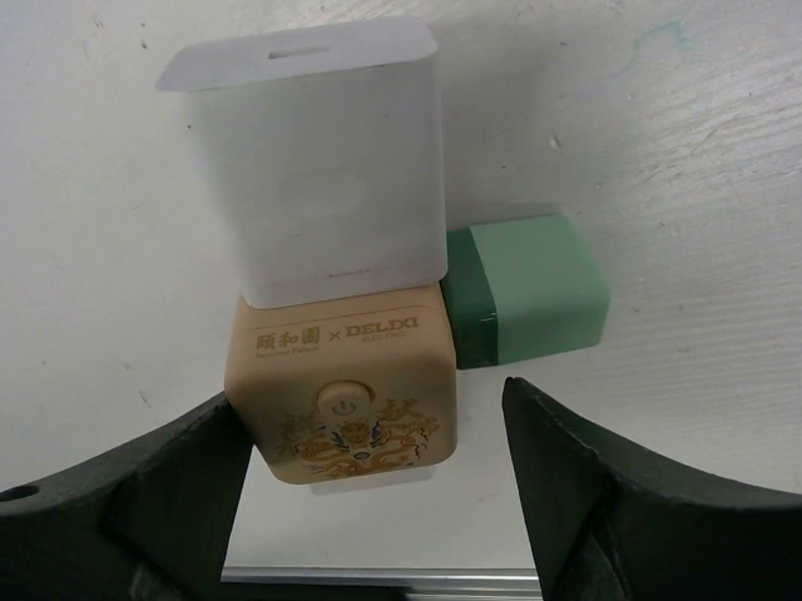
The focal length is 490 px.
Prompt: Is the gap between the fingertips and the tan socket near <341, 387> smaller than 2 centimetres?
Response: No.

